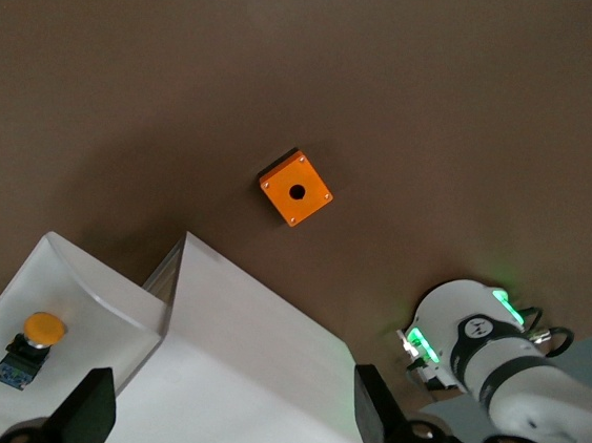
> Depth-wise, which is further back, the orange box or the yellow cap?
I'd go with the orange box.
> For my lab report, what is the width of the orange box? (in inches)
Looks like 2.9 inches.
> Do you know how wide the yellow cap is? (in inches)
About 1.5 inches across.
